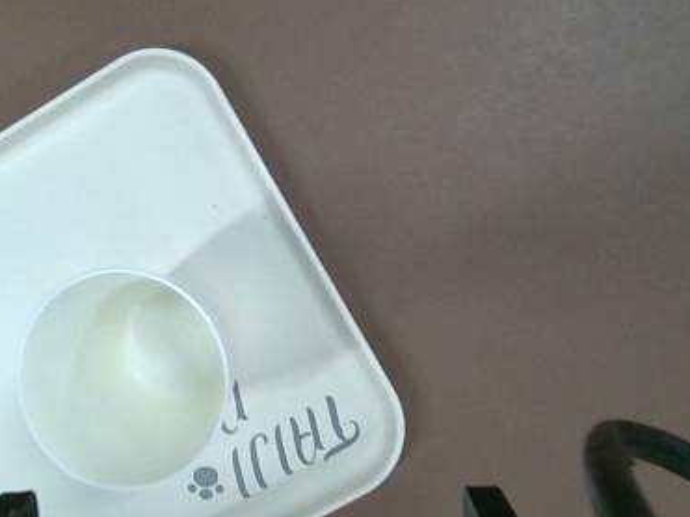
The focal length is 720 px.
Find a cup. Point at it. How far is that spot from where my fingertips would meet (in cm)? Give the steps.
Where the fingertips would meet: at (250, 499), depth ~ 16.4 cm
Cup: at (127, 382), depth ~ 33.4 cm
Forward = object depth - fingertip depth = 33.4 - 16.4 = 17.0 cm
Right of the fingertips ~ -6.9 cm
Down from the fingertips ~ 0.8 cm
Distance = sqrt(forward**2 + right**2 + down**2) = sqrt(17.0**2 + (-6.9)**2 + 0.8**2) = 18.4 cm
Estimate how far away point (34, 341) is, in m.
0.29
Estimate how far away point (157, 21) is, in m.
0.33
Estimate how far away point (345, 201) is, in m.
0.33
